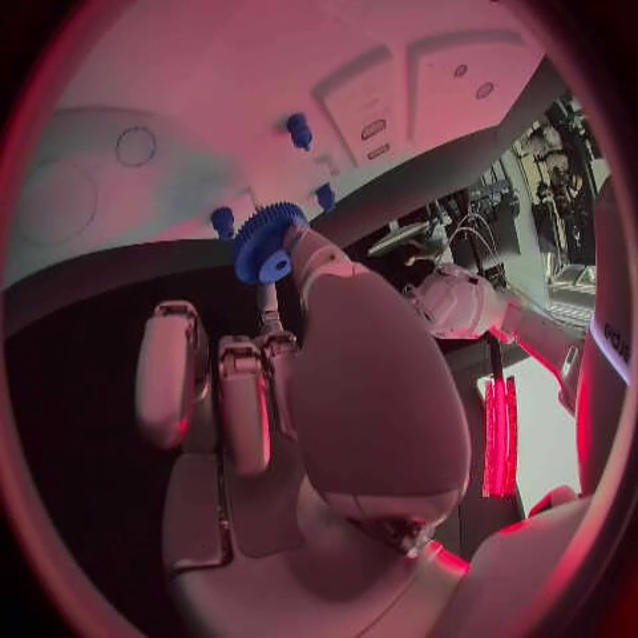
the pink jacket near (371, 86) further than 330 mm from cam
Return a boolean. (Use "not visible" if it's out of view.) not visible
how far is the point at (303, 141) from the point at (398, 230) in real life 1463 mm
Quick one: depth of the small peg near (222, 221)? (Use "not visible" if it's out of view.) 150 mm
